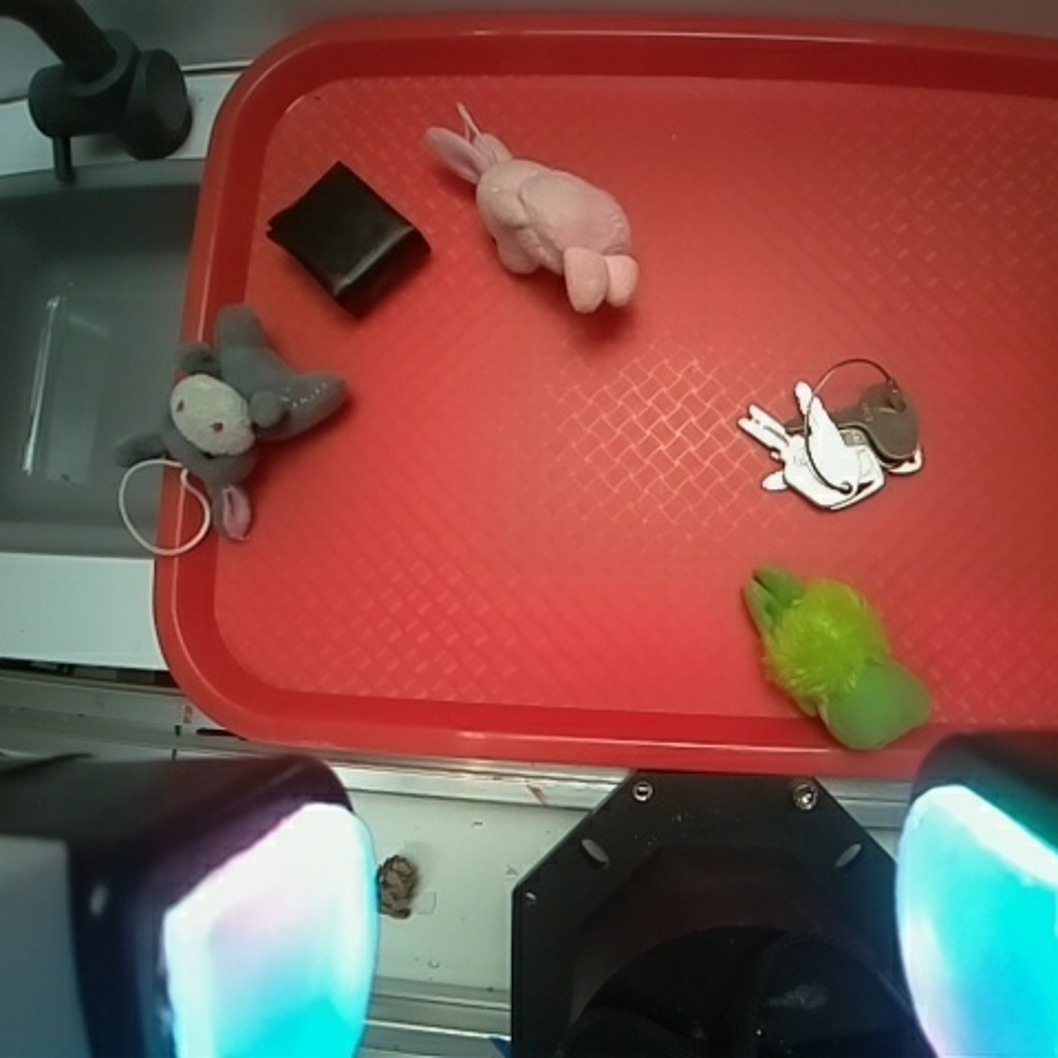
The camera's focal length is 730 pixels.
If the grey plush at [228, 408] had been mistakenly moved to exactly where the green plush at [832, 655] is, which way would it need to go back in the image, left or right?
left
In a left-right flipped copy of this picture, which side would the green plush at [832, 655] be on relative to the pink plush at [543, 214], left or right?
left
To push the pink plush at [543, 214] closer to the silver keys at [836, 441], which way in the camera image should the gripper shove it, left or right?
right
